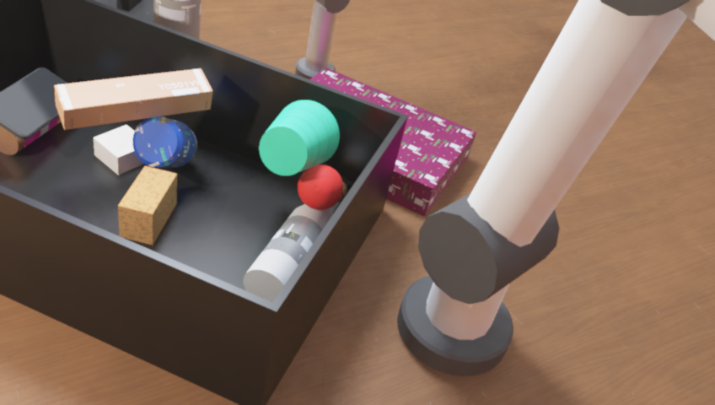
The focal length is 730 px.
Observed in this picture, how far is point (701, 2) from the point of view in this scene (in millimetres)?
529

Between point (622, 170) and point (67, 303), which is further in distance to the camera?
point (622, 170)

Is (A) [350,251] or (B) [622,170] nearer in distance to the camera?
(A) [350,251]

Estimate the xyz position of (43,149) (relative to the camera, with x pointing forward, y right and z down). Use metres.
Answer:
(1.062, -0.455, -0.076)

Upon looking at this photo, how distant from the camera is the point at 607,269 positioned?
42.73 inches

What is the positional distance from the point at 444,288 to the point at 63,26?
2.359 ft

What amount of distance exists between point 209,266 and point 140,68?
13.99 inches

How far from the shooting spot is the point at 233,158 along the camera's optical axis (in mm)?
1125

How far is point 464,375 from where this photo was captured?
0.881m

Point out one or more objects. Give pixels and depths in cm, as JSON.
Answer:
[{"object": "box", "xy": [147, 205], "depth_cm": 93.1}, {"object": "cup", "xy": [299, 138], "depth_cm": 90.7}]

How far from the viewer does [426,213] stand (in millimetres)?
1102

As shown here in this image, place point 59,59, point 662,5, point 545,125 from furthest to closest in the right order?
point 59,59 → point 545,125 → point 662,5

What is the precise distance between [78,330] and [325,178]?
34.6 centimetres

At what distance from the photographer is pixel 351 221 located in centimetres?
88.2

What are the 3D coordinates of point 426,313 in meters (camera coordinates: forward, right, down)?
(0.907, 0.085, 0.137)

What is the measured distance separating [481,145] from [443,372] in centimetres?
51.3

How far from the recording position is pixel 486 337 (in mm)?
894

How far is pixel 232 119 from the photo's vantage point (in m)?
1.098
